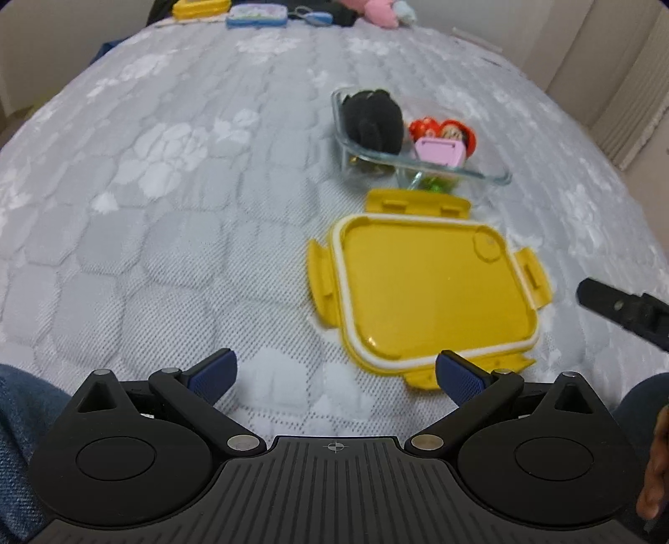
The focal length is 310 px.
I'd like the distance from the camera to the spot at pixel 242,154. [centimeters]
29.1
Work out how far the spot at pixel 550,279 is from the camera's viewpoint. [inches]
11.4
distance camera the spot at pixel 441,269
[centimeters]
25.9
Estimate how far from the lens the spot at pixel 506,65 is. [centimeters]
92.1
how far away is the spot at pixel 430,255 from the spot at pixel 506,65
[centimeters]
123.3
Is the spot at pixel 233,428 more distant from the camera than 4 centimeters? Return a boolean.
True
